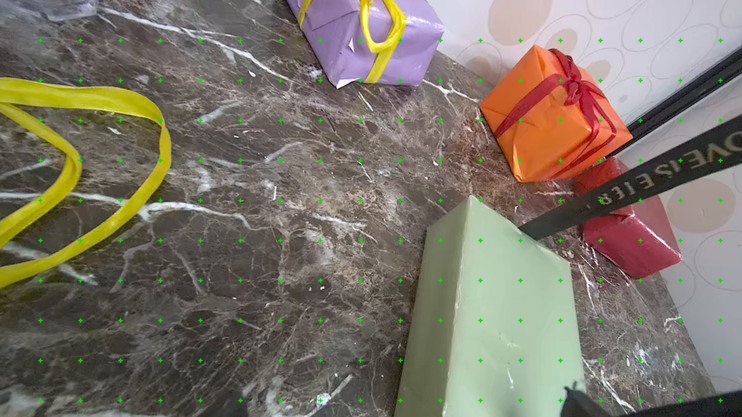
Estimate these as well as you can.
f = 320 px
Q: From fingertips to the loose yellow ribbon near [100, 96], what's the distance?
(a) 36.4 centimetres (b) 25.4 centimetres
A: (b) 25.4 centimetres
